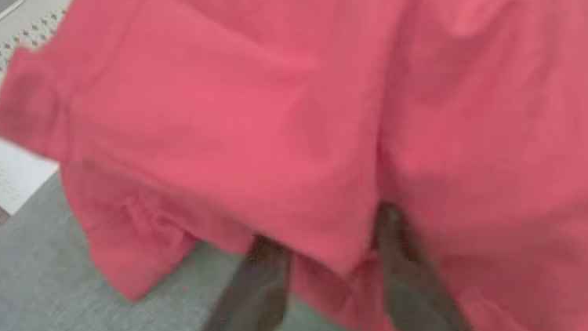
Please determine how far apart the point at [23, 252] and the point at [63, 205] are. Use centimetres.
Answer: 2.0 centimetres
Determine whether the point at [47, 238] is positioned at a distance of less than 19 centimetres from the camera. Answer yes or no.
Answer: yes
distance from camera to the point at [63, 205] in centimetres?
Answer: 14.0 centimetres
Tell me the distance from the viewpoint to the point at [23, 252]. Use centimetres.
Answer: 13.6 centimetres
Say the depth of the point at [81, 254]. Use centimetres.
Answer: 13.0 centimetres
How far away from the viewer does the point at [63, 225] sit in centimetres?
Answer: 13.6 centimetres
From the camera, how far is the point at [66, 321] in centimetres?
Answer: 12.1 centimetres
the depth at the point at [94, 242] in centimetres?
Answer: 13.1 centimetres
